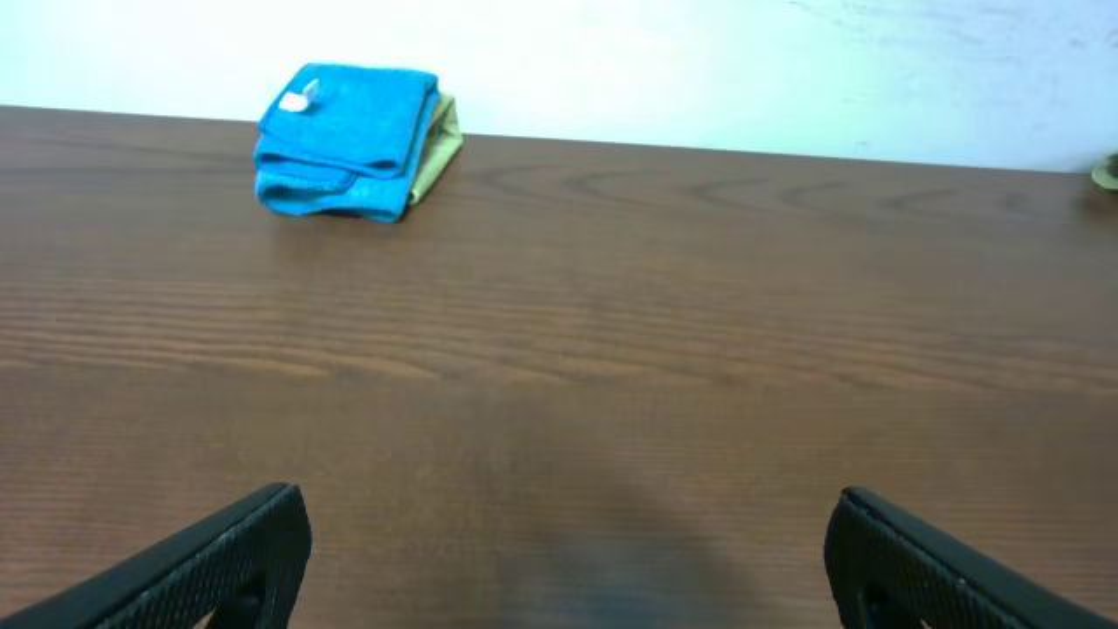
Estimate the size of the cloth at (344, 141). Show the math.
Actual size: about 12.0 cm
Edge pixels: (262, 136), (424, 147)
Size in pixels = sqrt((424 - 262)^2 + (147 - 136)^2) = 162 px
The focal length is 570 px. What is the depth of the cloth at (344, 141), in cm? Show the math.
Depth = focal length * actual size / size in pixels = 570 * 12.0 / 162 = 42.2 cm
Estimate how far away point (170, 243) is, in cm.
41.1
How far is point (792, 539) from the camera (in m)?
0.265
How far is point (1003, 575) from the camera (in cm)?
6.5
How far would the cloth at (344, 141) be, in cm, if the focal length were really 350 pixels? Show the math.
Depth = focal length * actual size / size in pixels = 350 * 12.0 / 162 = 25.9 cm
